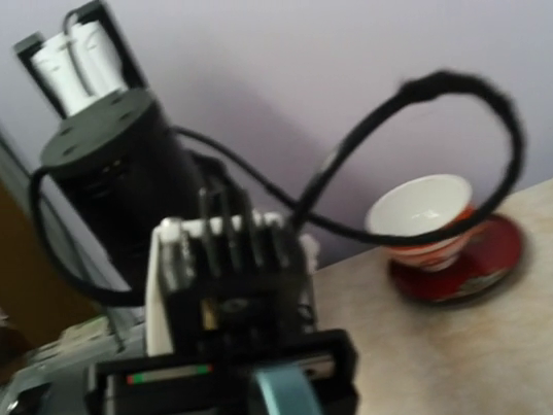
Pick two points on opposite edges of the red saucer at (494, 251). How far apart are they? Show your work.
Real size ≈ 14.6 cm
Edges: (402, 293), (523, 239)
Apparent size = sqrt((523 - 402)^2 + (293 - 239)^2) = 133 px
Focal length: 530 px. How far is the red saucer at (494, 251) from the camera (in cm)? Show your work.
Distance from the camera = focal length * real size / apparent size = 530 * 14.6 / 133 = 58.2 cm
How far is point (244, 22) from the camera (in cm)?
58.4
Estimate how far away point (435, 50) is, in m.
0.61
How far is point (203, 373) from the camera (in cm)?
17.6
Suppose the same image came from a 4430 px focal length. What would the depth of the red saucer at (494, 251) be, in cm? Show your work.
Distance from the camera = focal length * real size / apparent size = 4430 * 14.6 / 133 = 486.3 cm
